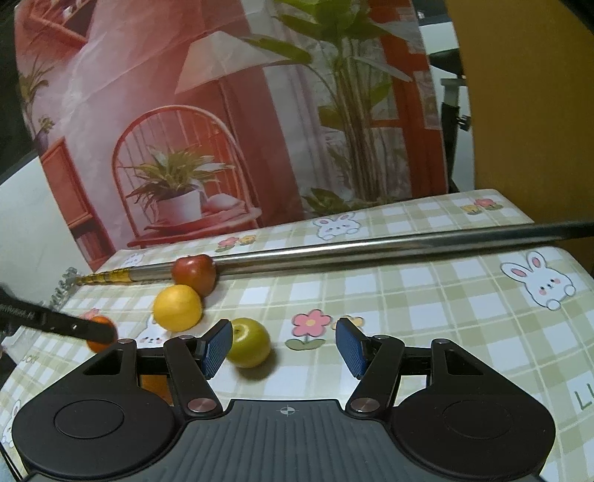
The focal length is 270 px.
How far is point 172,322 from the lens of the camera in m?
0.298

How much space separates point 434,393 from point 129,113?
0.822 metres

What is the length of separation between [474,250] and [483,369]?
0.292 m

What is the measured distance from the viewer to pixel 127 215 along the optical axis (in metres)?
0.767

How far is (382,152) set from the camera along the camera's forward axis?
23.43 inches

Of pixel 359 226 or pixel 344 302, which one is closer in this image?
pixel 344 302

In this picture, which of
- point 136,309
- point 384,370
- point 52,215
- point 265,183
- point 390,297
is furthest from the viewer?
point 52,215

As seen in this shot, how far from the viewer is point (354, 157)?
615 mm

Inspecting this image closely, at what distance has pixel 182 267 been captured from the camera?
0.345m

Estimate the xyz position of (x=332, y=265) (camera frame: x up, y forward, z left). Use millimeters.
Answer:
(-7, 351, -61)

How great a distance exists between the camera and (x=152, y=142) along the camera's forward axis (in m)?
0.635

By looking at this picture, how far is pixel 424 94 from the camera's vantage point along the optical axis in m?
0.503

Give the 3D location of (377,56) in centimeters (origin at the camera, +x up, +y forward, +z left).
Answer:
(45.6, 47.5, -21.0)

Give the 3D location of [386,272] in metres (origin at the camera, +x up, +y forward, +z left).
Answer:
(-0.015, 0.311, -0.119)

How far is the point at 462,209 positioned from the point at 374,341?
39.7 cm

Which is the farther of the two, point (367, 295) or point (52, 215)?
point (52, 215)

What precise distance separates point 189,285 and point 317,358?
192 millimetres

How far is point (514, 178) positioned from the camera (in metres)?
0.356

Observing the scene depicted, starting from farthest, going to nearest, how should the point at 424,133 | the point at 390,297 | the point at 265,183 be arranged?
the point at 265,183 → the point at 424,133 → the point at 390,297

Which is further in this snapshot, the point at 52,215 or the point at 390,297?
the point at 52,215

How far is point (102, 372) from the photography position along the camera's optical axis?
0.221 feet

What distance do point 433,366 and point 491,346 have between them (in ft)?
0.592

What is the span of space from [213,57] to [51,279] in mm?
1359
